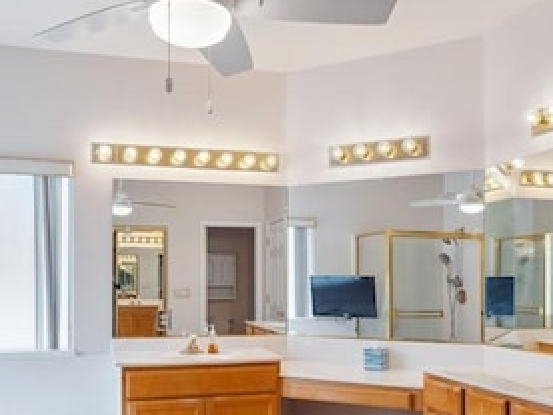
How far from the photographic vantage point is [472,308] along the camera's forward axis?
3673 mm

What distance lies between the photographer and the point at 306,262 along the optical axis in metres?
4.11

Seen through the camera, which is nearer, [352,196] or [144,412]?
[144,412]

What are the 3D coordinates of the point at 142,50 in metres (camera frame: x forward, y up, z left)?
(4.02, 1.01, 0.88)

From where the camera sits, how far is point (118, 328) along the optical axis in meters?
3.88

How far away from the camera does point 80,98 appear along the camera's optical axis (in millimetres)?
4014

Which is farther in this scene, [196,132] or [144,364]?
[196,132]

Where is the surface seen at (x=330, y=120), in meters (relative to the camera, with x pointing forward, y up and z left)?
(4.24, 0.58, -0.37)

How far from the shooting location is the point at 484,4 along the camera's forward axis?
3479 mm

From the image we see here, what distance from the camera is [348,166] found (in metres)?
4.12

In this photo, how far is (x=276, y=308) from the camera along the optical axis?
13.6 ft

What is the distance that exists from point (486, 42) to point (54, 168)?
2811 millimetres

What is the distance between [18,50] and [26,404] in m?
2.27

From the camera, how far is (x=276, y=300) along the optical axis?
414cm

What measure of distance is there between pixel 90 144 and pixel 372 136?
188cm

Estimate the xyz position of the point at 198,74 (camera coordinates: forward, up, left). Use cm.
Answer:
(426, 90, 55)

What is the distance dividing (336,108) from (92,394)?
2.54 metres

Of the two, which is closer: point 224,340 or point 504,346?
point 504,346

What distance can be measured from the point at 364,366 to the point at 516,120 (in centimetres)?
175

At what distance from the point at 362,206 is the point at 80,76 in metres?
2.06

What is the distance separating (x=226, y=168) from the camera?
4199 millimetres
